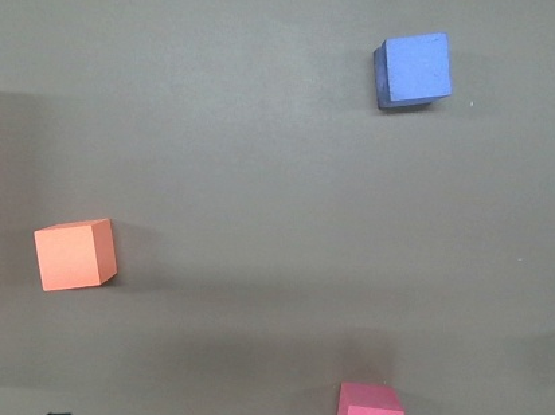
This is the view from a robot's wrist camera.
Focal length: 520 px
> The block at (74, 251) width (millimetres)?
77
